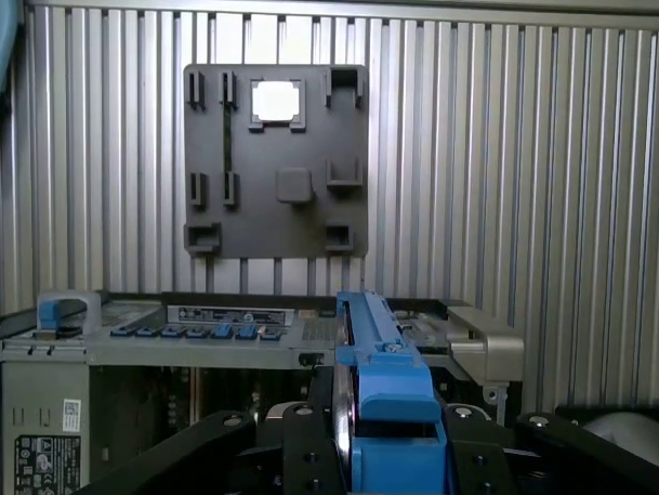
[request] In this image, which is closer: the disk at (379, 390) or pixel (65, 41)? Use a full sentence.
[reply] Of the two, the disk at (379, 390) and pixel (65, 41), the one nearest the camera is the disk at (379, 390).
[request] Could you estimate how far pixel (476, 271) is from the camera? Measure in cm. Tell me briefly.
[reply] Pixel (476, 271) appears at a camera distance of 50.0 cm.
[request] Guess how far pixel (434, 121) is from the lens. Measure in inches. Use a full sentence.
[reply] Relative to the camera, pixel (434, 121) sits at a depth of 19.6 in.
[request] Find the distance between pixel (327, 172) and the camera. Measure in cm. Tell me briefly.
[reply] Pixel (327, 172) has a depth from the camera of 47.0 cm.
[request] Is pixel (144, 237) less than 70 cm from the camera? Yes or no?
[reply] yes
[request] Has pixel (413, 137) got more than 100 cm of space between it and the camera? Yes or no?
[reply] no
